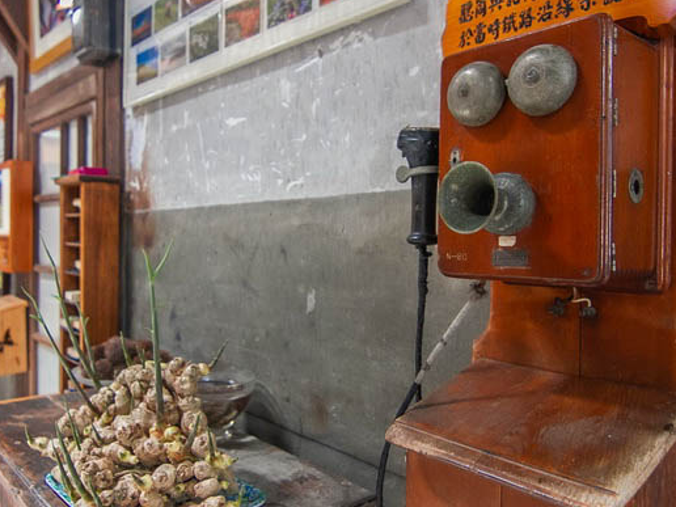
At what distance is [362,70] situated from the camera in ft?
4.47

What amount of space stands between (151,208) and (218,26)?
2.39ft

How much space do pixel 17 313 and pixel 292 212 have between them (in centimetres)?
232

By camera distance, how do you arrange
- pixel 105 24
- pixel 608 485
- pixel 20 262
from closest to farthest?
pixel 608 485
pixel 105 24
pixel 20 262

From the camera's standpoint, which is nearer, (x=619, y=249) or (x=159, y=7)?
(x=619, y=249)

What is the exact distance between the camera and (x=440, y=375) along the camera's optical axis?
1.21 metres

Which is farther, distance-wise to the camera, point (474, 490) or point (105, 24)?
point (105, 24)

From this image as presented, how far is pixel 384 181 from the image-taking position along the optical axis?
1.32 m

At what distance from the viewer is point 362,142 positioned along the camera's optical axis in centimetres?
137

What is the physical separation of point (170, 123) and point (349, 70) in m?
0.90

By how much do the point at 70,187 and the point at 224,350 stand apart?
1.14 metres

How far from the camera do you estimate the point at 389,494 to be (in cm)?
130

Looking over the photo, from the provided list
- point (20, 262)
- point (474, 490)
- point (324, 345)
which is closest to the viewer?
point (474, 490)

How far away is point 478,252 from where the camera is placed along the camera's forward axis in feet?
2.71

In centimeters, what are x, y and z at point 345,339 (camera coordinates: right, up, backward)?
(2, -20, -143)

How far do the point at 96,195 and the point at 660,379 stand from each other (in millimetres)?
2029

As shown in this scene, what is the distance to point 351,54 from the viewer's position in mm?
1386

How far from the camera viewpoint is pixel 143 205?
222 cm

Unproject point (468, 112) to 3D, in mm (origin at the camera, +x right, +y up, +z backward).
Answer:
(175, 192, -804)

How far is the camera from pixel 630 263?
2.54ft

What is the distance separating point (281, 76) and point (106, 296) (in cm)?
124

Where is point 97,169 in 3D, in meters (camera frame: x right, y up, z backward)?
(-0.94, 0.33, -2.31)

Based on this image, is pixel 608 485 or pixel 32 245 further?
pixel 32 245
